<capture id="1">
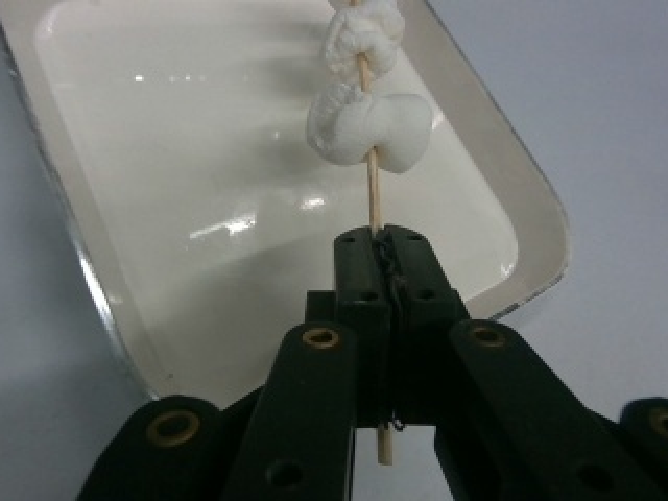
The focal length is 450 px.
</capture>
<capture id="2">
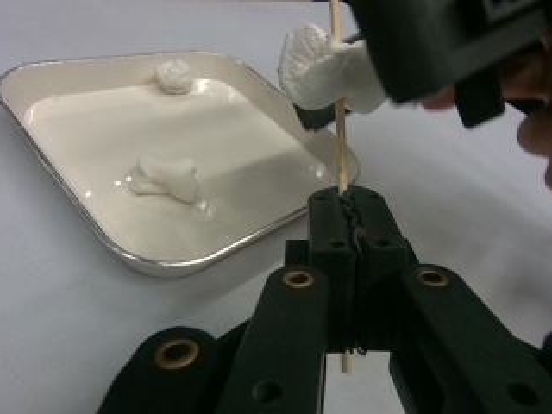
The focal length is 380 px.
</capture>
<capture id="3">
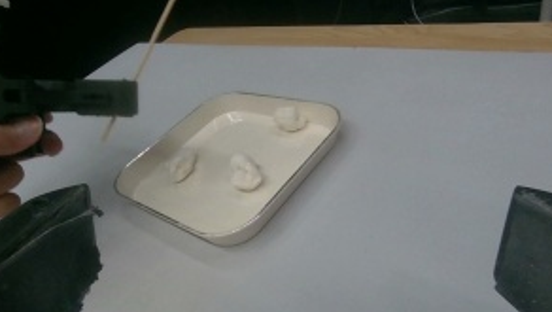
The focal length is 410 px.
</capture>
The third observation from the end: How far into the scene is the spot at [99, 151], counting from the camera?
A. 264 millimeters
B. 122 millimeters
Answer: B. 122 millimeters
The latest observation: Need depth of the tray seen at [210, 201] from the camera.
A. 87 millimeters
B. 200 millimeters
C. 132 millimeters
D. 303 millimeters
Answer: D. 303 millimeters
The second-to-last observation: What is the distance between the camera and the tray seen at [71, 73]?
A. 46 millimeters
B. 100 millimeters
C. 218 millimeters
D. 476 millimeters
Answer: C. 218 millimeters
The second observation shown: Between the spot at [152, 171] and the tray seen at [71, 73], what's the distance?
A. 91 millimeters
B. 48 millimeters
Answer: A. 91 millimeters
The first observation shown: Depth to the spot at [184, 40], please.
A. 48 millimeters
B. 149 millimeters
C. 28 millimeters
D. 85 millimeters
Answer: B. 149 millimeters
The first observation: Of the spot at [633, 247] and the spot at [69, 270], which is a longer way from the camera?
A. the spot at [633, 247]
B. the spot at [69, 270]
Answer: A. the spot at [633, 247]
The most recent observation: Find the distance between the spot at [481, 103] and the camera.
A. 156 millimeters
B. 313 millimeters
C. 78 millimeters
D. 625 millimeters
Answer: B. 313 millimeters
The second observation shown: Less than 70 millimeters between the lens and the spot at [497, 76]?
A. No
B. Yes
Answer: A. No
